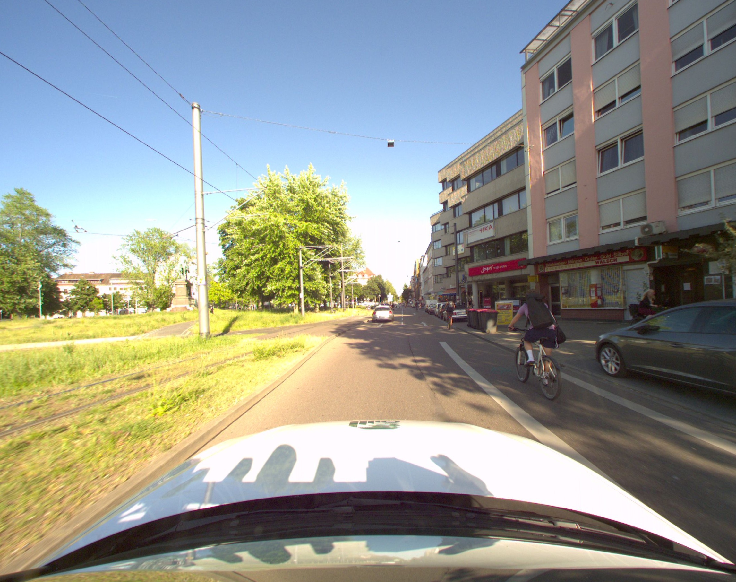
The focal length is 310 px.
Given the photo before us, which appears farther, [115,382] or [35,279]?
[35,279]

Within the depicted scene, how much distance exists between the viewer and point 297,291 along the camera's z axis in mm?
33585

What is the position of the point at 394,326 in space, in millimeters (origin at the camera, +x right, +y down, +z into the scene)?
(1706, 2322, 20245)

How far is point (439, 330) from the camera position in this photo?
17097 mm

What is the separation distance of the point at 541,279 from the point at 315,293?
21.8m

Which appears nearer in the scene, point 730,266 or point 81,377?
point 730,266

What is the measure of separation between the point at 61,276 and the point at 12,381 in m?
70.4

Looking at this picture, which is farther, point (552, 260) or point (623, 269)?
point (552, 260)

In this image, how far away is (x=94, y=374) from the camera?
7600mm

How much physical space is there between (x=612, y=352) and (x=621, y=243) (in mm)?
11121

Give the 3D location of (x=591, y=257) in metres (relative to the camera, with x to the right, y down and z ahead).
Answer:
(11.97, -1.72, 16.68)

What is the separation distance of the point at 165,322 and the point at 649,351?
32657 millimetres

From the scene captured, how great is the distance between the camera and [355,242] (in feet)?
232

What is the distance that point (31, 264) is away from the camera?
47176 mm

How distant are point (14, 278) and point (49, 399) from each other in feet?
209

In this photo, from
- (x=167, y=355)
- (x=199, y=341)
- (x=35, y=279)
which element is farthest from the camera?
(x=35, y=279)

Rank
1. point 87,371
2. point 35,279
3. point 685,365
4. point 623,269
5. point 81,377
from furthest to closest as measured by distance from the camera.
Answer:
point 35,279, point 623,269, point 87,371, point 81,377, point 685,365

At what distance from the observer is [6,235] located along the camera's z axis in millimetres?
48184

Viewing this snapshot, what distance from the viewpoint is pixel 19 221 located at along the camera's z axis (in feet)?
156

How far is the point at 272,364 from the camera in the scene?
7.69 metres

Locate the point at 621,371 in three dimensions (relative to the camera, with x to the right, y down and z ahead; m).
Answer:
(4.74, 1.49, 5.74)

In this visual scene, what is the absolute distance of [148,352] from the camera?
33.2 feet

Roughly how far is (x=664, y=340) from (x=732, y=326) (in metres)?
0.93
